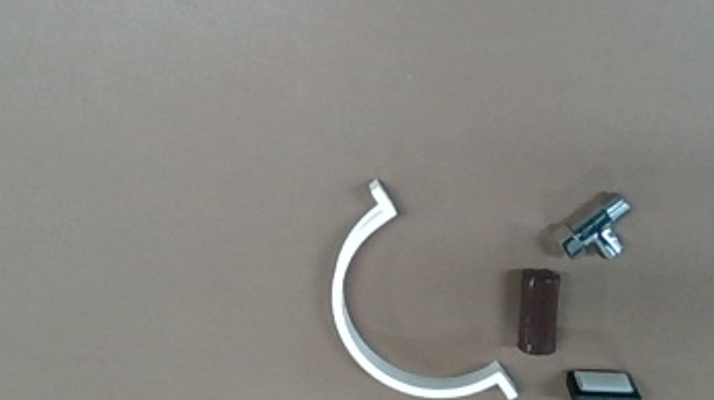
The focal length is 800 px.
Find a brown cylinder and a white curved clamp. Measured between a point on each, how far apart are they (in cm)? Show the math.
Brown cylinder: pixel (540, 284), depth: about 59.7 cm
White curved clamp: pixel (491, 376), depth: about 61.3 cm
Offset in the image plane: about 8.1 cm
Depth offset = 61.3 - 59.7 = 1.6 cm
Distance = sqrt(offset in the image plane^2 + depth offset^2) = sqrt(8.1^2 + 1.6^2) = 8.3 cm
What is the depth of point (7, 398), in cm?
66.2
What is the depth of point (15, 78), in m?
0.617
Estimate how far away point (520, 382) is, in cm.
63.6
